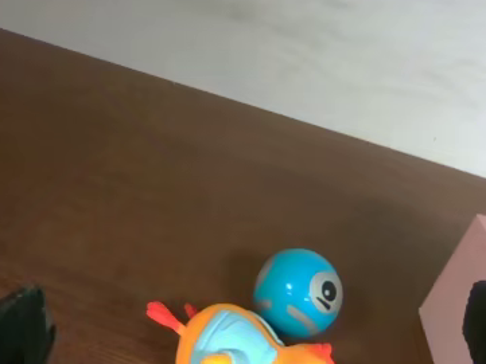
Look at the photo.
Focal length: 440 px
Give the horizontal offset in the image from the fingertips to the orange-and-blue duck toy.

13 mm to the left.

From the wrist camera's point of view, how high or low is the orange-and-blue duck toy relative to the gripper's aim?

121 mm down.

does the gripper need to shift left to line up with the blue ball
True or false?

False.

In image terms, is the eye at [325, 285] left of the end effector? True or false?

False.

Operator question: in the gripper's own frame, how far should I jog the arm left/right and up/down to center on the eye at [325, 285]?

40 mm to the right / 127 mm down.

